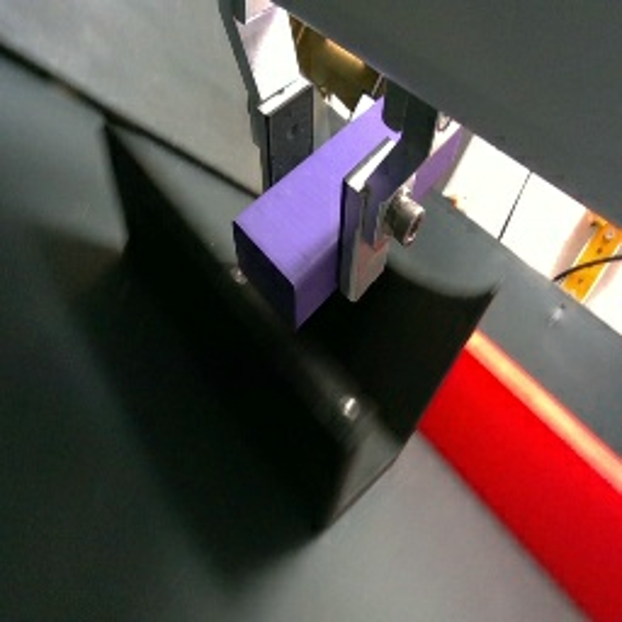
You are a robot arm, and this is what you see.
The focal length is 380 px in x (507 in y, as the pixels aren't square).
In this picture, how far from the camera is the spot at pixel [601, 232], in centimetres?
Around 54.8 centimetres.

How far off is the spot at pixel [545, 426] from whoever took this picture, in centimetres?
Around 19.8 centimetres.

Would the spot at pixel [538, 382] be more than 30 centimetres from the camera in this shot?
Yes.

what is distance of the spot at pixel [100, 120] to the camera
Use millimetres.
Around 284 millimetres.

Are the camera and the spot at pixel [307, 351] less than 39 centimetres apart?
Yes.

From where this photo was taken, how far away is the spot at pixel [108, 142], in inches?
Around 5.1 inches.

